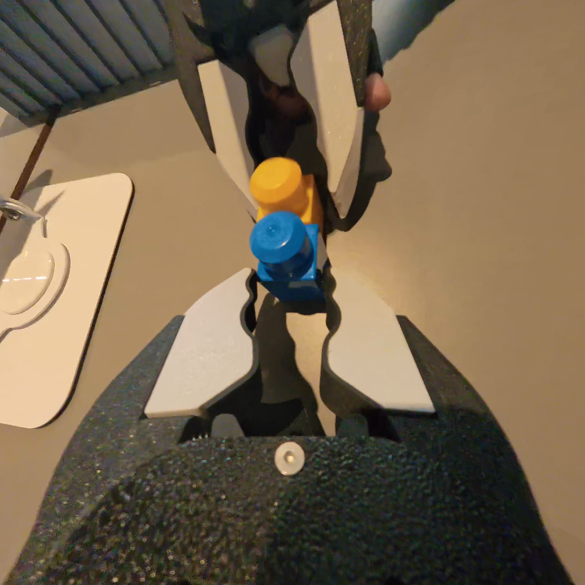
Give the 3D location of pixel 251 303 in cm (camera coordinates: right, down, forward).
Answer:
(-1.7, 0.4, 10.5)

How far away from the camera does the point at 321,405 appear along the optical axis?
134mm

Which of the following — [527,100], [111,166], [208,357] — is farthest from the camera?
[111,166]

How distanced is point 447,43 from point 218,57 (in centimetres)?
18.0

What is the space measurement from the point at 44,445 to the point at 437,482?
251mm

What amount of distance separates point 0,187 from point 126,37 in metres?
0.237

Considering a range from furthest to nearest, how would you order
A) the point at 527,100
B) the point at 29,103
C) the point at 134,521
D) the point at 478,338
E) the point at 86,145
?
1. the point at 29,103
2. the point at 86,145
3. the point at 527,100
4. the point at 478,338
5. the point at 134,521

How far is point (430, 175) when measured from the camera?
159 mm

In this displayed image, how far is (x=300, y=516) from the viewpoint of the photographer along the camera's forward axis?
0.042 m

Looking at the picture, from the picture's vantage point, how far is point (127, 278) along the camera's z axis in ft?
0.663

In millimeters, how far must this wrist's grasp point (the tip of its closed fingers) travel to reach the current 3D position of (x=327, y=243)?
37

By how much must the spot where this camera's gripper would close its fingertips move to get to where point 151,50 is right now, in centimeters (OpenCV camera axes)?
(-15.1, -25.4, 11.2)

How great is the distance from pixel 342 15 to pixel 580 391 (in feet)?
0.642

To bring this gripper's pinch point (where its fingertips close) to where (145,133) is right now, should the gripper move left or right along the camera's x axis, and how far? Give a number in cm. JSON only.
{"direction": "left", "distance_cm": 15.3}

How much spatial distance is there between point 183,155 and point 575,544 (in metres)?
0.338

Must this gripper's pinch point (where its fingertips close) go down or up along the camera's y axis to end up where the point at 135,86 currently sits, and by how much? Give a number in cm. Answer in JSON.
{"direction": "up", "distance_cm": 23.7}

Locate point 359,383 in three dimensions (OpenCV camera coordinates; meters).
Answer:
(0.019, 0.026, 0.071)

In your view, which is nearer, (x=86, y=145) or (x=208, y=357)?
(x=208, y=357)

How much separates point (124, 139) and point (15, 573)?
336 millimetres

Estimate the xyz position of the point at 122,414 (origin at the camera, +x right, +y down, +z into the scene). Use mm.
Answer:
(-43, 31, 62)

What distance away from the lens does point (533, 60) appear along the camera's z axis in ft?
0.536

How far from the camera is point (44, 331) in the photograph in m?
0.203

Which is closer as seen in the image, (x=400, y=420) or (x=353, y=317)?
(x=400, y=420)

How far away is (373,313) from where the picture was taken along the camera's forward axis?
3.87 inches

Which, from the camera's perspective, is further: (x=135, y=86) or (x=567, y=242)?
(x=135, y=86)

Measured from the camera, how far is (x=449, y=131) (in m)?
0.164

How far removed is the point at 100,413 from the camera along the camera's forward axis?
0.201 feet
